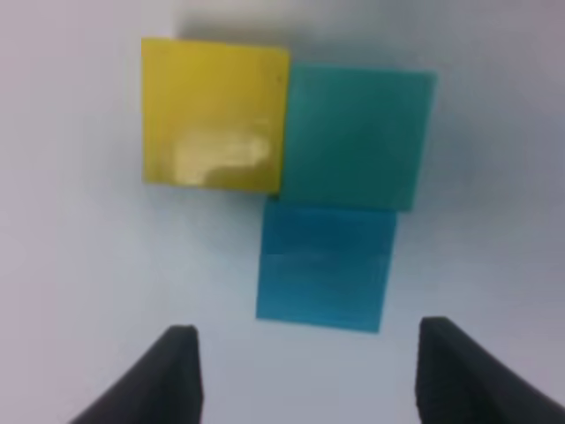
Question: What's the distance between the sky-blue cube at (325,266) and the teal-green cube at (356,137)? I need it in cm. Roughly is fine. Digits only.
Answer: 4

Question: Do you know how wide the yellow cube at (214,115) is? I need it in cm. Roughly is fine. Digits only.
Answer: 4

